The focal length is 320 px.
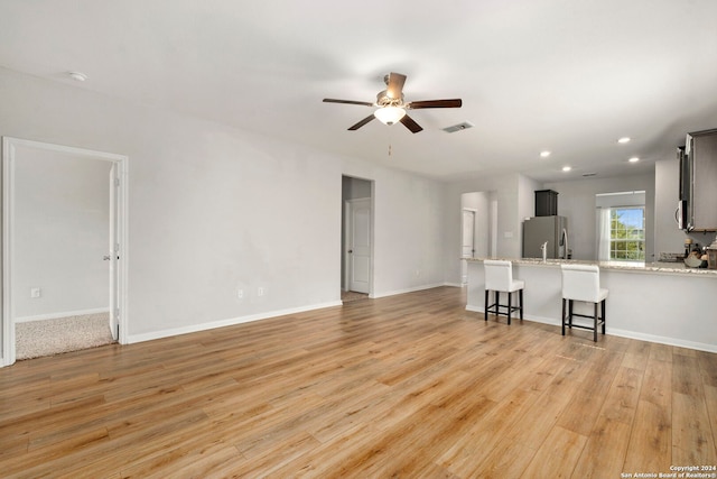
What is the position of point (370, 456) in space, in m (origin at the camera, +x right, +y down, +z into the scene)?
(0.07, 1.24, 1.84)

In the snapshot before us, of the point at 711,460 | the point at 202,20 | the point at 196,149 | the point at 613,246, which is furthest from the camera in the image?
the point at 613,246

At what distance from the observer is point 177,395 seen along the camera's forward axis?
2.54m

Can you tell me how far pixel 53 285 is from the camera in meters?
4.79

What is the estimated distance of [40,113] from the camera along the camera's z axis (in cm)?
320

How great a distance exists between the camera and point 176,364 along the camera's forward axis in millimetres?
3150

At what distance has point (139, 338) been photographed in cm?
375

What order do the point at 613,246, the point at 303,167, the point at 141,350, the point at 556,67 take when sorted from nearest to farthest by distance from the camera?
the point at 556,67 → the point at 141,350 → the point at 303,167 → the point at 613,246

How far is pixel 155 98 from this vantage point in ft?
11.8

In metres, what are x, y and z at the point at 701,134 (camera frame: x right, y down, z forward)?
(4.14, -1.27, 3.88)

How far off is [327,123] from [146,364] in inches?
134

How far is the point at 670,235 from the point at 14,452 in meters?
8.23

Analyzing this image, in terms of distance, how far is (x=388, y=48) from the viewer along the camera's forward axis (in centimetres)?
257

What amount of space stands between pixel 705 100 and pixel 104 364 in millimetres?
6666

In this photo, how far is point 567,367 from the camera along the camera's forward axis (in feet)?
10.3

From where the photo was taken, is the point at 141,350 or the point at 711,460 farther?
the point at 141,350

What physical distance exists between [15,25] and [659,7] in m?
4.48

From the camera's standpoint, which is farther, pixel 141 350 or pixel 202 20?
pixel 141 350

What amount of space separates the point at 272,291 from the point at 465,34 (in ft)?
13.4

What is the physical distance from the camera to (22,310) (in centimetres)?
457

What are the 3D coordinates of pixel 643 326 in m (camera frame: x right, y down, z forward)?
(3.59, 1.10, 4.05)

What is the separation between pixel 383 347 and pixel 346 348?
425mm

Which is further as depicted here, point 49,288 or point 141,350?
point 49,288
